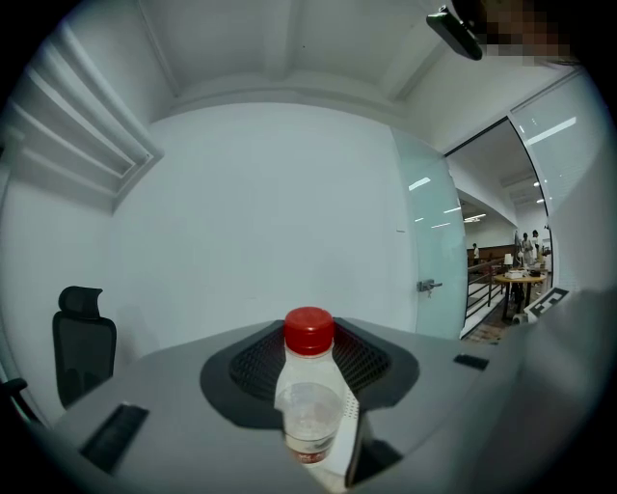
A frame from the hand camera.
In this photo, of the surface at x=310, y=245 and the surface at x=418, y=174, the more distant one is the surface at x=418, y=174.
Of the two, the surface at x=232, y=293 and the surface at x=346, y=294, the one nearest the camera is the surface at x=232, y=293.
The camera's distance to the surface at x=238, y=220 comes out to 82.0cm.
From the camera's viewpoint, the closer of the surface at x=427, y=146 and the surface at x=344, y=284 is the surface at x=344, y=284.
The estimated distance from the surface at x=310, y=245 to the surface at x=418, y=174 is 121.3cm.
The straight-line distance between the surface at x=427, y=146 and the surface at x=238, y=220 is 201.5cm.
